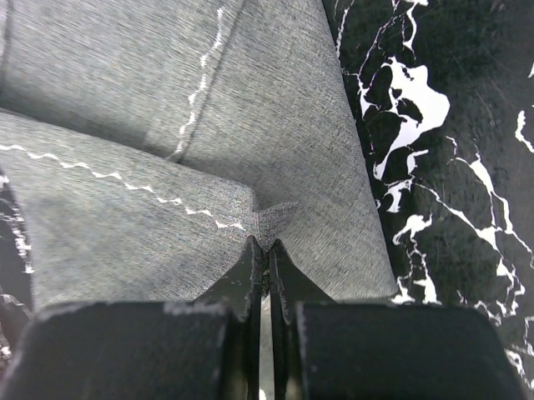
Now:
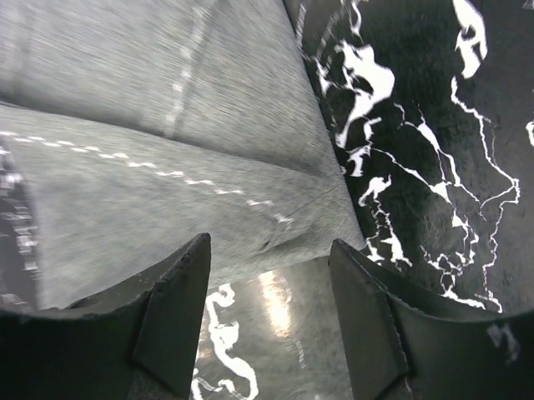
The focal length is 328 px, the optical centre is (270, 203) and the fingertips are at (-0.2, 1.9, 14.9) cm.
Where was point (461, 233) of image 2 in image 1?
[506, 283]
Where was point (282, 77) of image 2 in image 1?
[317, 97]
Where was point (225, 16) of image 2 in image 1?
[252, 18]
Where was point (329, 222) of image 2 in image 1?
[359, 265]
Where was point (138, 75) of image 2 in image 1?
[146, 77]
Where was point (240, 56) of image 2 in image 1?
[268, 67]
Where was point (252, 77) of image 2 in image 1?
[281, 93]
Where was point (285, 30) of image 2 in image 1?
[325, 40]
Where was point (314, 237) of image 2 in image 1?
[340, 280]
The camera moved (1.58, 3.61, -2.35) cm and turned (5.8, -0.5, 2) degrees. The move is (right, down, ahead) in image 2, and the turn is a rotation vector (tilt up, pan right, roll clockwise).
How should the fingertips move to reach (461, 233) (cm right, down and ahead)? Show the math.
Match in image 1: (506, 283)
Lens distortion: small
With the camera's turn undone = (506, 283) rotated by (-5.8, 0.5, -2) degrees = (521, 311)
Disparity in y = 311 - 233 = 78 px
Pixels from centre = 311 - 203 = 108 px
Depth = (focal length · move down - pixels from centre · move ahead) / disparity = (328 · 3.61 - 108 · (-2.35)) / 78 = (1184.08 - (-253.8)) / 78 = 1437.88 / 78 = 18.4 cm
Right of the camera = (x - centre x) · depth / focal length = (461 - 270) · 18.4 / 328 = 10.7 cm
Down from the camera = (y - centre y) · depth / focal length = (233 - 203) · 18.4 / 328 = 1.7 cm
Offset = (right, down, depth) - fingertips = (10.7, 1.7, 18.4) - (-0.2, 1.9, 14.9) = (10.9, -0.2, 3.5) cm
Would closing now pinch that exact spot? no
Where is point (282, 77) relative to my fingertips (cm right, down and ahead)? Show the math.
Match in image 1: (317, 97)
Lens distortion: small
With the camera's turn undone = (317, 97) rotated by (-5.8, 0.5, -2) degrees = (316, 131)
Disparity in y = 131 - 77 = 54 px
Pixels from centre = 131 - 203 = -72 px
Depth = (focal length · move down - pixels from centre · move ahead) / disparity = (328 · 3.61 - (-72) · (-2.35)) / 54 = (1184.08 - 169.2) / 54 = 1014.88 / 54 = 18.8 cm
Right of the camera = (x - centre x) · depth / focal length = (282 - 270) · 18.8 / 328 = 0.7 cm
Down from the camera = (y - centre y) · depth / focal length = (77 - 203) · 18.8 / 328 = -7.2 cm
Offset = (right, down, depth) - fingertips = (0.7, -7.2, 18.8) - (-0.2, 1.9, 14.9) = (0.9, -9.1, 3.9) cm
Would closing now pinch that exact spot? no
